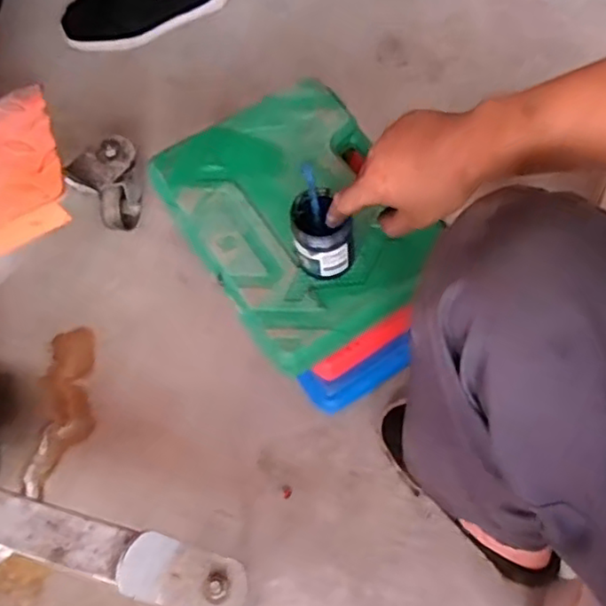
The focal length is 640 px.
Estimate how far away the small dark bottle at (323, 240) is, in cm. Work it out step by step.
Endpoints: (319, 187), (327, 280)
Physical size ≈ 9.1 cm
Size in the image = √((327 - 319)² + (280 - 187)²) = 93 px
Distance = focal length × physical size / size in the image = 640 × 9.1 / 93 = 62.6 cm
